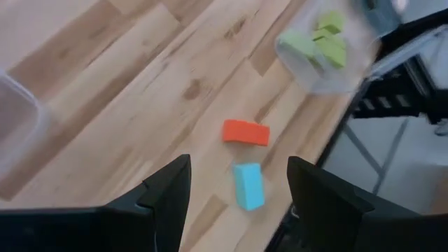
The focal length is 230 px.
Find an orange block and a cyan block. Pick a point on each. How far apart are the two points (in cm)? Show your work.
Orange block: pixel (241, 131), depth: about 31.5 cm
Cyan block: pixel (248, 175), depth: about 31.8 cm
Offset across the image: about 6.1 cm
Depth offset = 31.8 - 31.5 = 0.3 cm
Total distance = sqrt(offset across the image^2 + depth offset^2) = sqrt(6.1^2 + 0.3^2) = 6.1 cm
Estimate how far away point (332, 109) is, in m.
0.439
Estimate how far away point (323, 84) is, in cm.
42.6
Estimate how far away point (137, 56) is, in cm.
28.4
